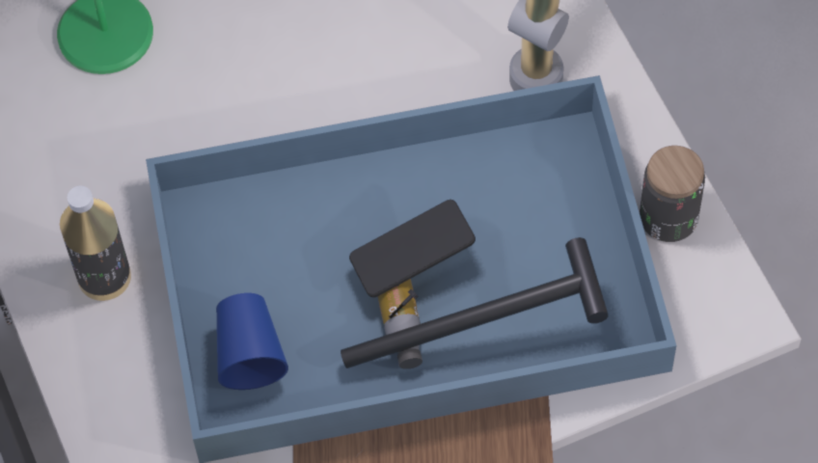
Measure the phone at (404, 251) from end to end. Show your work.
True span: about 15.2 cm
Edges: (359, 276), (465, 219)
Span in the image = sqrt((465 - 359)^2 + (276 - 219)^2) = 120 px
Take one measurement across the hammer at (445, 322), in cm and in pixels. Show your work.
True span: about 33.1 cm
Edges: (340, 354), (596, 277)
Span in the image = sqrt((596 - 340)^2 + (354 - 277)^2) = 267 px
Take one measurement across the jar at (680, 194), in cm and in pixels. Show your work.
True span: about 7.3 cm
Edges: (643, 190), (701, 197)
Span in the image = sqrt((701 - 643)^2 + (197 - 190)^2) = 58 px
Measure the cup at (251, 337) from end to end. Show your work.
True span: about 12.1 cm
Edges: (251, 293), (253, 387)
Span in the image = sqrt((253 - 251)^2 + (387 - 293)^2) = 94 px
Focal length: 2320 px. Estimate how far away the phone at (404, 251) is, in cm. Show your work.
Distance from the camera = focal length * true span / span in the image = 2320 * 15.2 / 120 = 293.9 cm
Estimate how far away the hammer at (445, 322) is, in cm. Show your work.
Distance from the camera = focal length * true span / span in the image = 2320 * 33.1 / 267 = 287.6 cm
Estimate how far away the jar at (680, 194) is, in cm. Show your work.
Distance from the camera = focal length * true span / span in the image = 2320 * 7.3 / 58 = 292.0 cm
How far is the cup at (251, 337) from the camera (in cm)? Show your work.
Distance from the camera = focal length * true span / span in the image = 2320 * 12.1 / 94 = 298.6 cm
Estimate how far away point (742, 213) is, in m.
4.06
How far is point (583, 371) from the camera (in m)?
2.85
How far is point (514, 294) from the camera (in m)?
2.86
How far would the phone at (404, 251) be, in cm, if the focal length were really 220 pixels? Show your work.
Distance from the camera = focal length * true span / span in the image = 220 * 15.2 / 120 = 27.9 cm
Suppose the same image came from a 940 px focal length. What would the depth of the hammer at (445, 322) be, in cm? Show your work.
Distance from the camera = focal length * true span / span in the image = 940 * 33.1 / 267 = 116.5 cm
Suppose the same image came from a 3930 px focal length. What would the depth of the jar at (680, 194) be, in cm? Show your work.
Distance from the camera = focal length * true span / span in the image = 3930 * 7.3 / 58 = 494.6 cm
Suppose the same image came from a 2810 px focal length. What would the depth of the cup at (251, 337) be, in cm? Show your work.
Distance from the camera = focal length * true span / span in the image = 2810 * 12.1 / 94 = 361.7 cm
